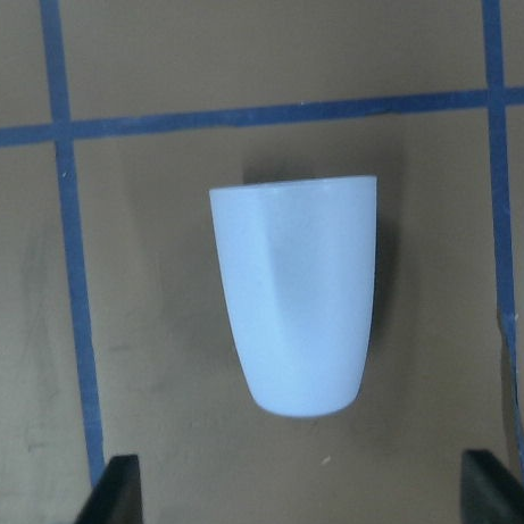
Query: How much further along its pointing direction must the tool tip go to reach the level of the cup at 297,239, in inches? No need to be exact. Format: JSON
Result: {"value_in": 3}
